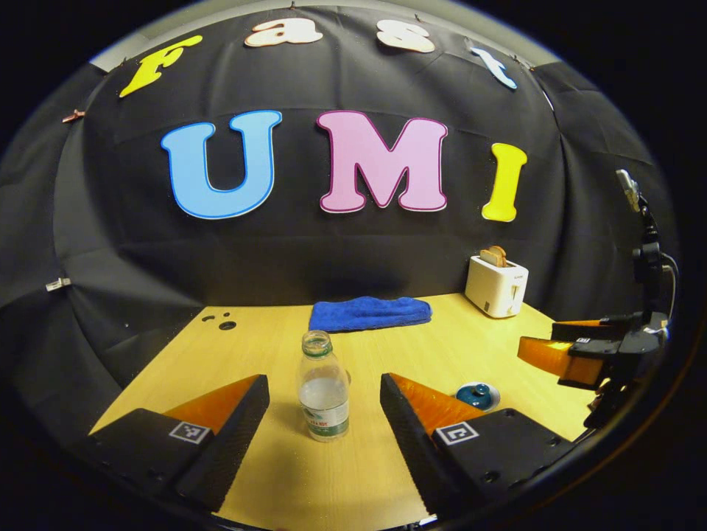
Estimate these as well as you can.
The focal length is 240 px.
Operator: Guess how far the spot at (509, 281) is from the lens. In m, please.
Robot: approx. 0.593 metres
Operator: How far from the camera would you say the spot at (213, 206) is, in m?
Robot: approx. 0.506 metres
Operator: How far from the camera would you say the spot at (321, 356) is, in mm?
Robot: approx. 213 millimetres
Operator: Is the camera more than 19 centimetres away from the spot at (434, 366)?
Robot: yes
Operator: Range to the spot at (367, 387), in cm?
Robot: approx. 39.8 centimetres
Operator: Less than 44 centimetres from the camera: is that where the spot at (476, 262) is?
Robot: no
